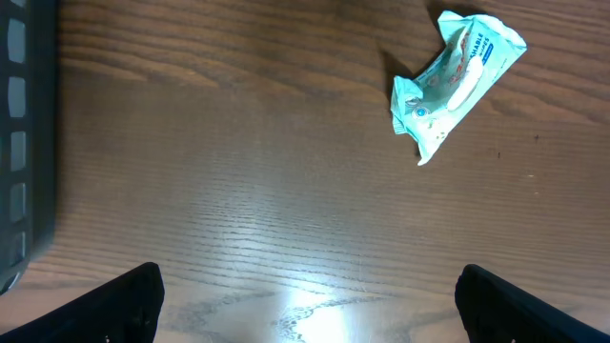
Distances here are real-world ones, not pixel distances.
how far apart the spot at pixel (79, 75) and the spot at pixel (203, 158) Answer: 122 mm
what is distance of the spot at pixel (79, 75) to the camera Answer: 257 mm
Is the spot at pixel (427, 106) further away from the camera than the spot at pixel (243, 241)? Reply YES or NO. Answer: NO
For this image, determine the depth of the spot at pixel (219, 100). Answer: 265 mm
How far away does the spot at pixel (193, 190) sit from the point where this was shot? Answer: 275 mm
